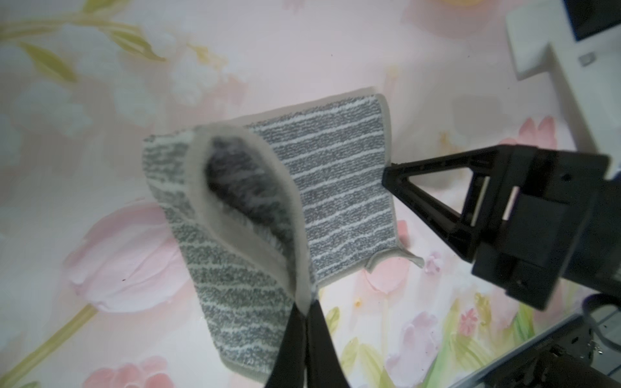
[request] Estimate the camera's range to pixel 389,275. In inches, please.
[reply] approx. 8.0in
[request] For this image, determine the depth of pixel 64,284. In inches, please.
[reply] approx. 5.2in
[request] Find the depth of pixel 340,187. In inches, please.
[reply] approx. 6.9in
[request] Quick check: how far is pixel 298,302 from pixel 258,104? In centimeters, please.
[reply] approx. 12.3cm
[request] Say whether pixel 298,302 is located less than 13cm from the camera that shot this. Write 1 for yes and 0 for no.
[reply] 1
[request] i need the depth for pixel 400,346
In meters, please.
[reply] approx. 0.215m
